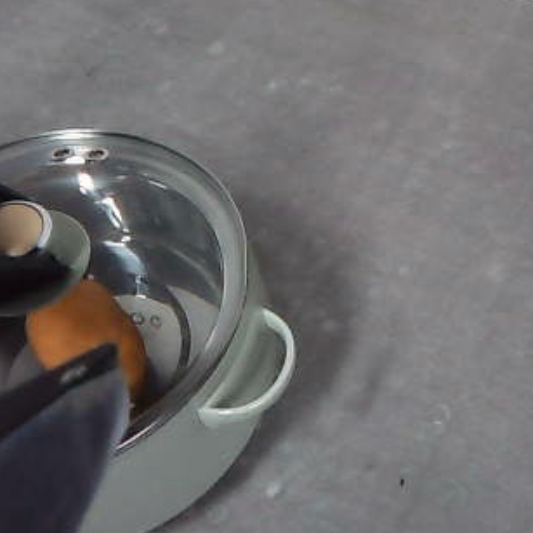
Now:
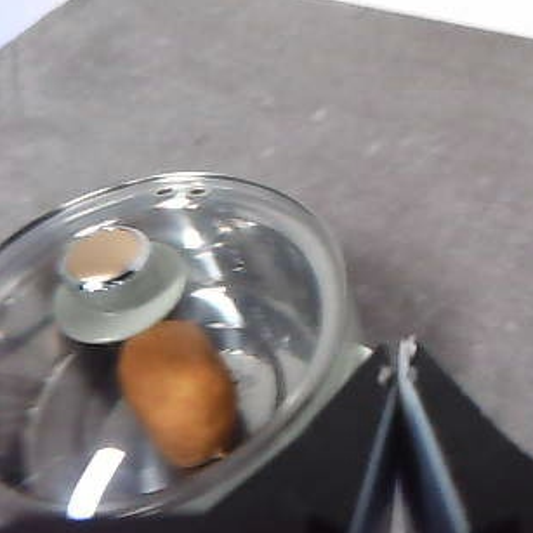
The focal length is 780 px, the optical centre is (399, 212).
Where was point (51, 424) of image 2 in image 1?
out of view
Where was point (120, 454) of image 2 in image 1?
hidden
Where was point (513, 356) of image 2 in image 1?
[404, 299]
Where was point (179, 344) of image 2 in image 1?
[86, 305]
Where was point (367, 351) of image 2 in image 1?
[268, 314]
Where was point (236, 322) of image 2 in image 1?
[140, 270]
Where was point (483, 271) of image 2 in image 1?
[378, 216]
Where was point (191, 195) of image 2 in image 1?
[92, 154]
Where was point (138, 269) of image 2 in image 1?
[42, 246]
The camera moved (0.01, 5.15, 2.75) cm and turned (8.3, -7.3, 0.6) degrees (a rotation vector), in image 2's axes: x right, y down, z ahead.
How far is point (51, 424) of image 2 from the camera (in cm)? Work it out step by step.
Match in image 1: out of view, so can't triangulate
Depth by eye ≈ 49.6 cm
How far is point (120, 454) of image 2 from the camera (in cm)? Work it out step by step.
Match in image 1: hidden, so can't triangulate
Depth by eye ≈ 49.2 cm
